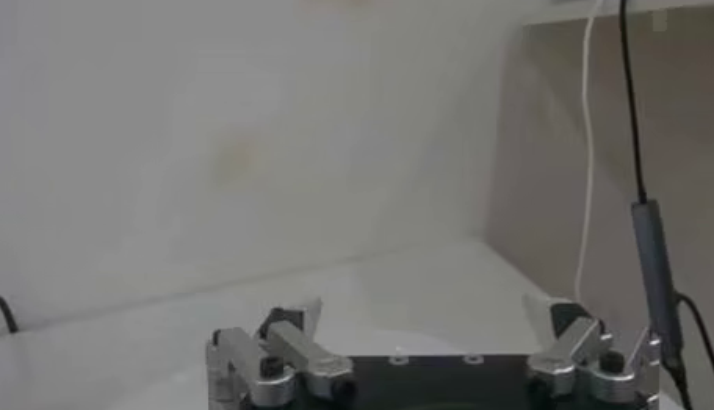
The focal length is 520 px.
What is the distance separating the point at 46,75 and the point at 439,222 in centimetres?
45.3

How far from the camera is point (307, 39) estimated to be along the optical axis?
56.8cm

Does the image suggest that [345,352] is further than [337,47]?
No

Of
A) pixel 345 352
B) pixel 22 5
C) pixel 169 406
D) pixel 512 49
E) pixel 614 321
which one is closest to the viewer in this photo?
pixel 169 406

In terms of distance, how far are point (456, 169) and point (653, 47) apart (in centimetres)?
30.7

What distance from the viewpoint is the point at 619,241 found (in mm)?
697

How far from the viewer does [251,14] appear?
0.552m

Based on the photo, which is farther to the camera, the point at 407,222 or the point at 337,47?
the point at 407,222

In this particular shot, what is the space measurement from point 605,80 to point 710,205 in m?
0.262

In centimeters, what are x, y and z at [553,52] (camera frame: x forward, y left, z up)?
(62.3, -24.7, 19.1)

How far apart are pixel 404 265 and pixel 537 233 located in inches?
8.13

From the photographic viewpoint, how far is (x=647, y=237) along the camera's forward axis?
1.299ft

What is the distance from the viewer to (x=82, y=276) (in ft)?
1.907

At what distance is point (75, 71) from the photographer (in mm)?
535

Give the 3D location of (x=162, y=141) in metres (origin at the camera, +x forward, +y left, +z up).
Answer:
(0.565, 0.206, 0.068)

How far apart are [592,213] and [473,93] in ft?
0.805

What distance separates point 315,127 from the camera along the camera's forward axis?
1.939 feet

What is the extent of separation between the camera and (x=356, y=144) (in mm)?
604

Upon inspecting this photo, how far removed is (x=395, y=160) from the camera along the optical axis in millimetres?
617

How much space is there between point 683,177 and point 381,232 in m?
0.439

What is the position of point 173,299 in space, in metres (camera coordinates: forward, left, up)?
(0.597, 0.204, -0.105)

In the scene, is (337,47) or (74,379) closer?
(74,379)

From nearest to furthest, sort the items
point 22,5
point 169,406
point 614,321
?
point 169,406 < point 22,5 < point 614,321
